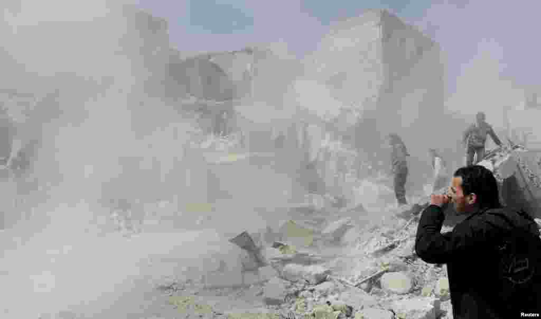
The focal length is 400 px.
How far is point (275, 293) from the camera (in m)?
4.656
